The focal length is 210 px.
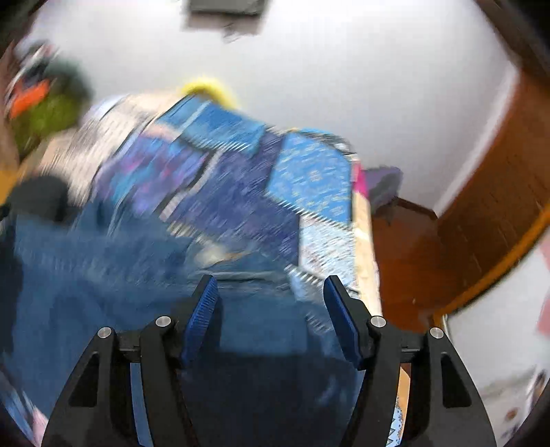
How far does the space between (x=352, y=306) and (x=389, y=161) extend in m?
1.586

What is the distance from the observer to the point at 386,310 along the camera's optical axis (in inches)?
35.62

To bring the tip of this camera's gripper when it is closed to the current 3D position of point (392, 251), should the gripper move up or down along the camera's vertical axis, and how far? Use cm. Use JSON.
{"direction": "down", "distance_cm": 12.0}

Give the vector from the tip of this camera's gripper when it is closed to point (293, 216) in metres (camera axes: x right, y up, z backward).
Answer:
(0.047, 0.057, -0.277)

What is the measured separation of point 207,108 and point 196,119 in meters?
0.064

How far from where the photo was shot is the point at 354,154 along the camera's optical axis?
0.567m

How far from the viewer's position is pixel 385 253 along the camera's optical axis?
1181mm

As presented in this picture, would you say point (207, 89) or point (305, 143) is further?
point (207, 89)

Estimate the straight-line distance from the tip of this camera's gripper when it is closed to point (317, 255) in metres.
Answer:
0.248

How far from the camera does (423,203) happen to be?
5.208 feet

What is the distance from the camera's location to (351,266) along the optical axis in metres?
0.375

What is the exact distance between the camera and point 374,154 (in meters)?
1.293

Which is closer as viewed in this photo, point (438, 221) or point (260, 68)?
point (260, 68)

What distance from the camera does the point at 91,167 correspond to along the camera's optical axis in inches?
11.77

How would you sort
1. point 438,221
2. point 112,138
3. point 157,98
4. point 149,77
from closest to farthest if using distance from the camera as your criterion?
point 112,138 → point 157,98 → point 149,77 → point 438,221

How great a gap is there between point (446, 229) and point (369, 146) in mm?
1084

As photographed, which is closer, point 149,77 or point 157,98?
point 157,98

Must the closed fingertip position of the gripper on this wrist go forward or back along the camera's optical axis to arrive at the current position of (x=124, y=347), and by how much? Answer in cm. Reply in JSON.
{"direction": "back", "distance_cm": 7.1}

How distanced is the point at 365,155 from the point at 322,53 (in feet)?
2.473

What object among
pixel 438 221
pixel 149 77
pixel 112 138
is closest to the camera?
pixel 112 138

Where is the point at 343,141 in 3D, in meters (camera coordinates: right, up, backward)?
(0.226, 0.253, -0.565)

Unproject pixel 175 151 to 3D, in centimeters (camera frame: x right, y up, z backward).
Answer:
(-18.6, 15.2, -37.8)

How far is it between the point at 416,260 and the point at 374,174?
0.676 meters

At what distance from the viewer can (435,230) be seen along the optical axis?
5.115 ft

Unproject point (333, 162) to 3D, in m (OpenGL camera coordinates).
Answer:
(0.169, 0.166, -0.507)

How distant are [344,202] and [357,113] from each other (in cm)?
96.1

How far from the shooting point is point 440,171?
4.293 ft
